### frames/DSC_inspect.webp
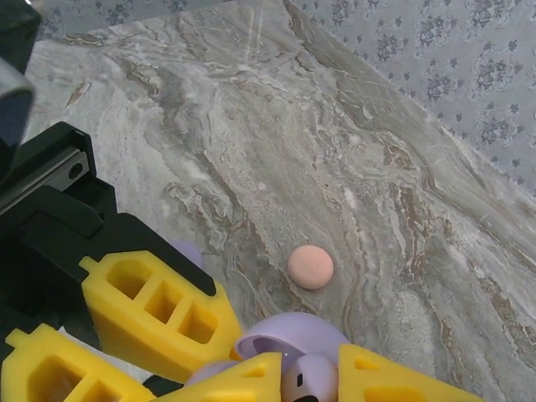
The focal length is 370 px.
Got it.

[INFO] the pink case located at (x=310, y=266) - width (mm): 49
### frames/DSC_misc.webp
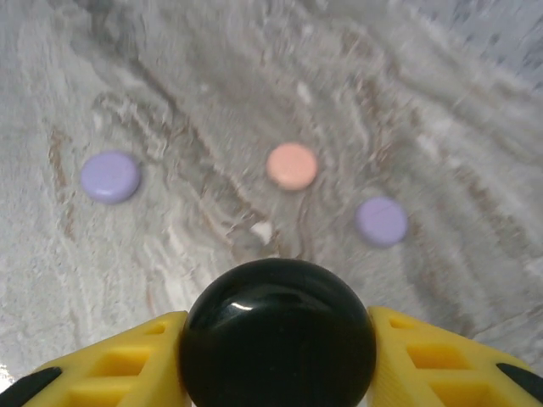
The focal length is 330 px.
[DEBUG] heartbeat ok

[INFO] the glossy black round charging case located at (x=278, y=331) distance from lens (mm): 72
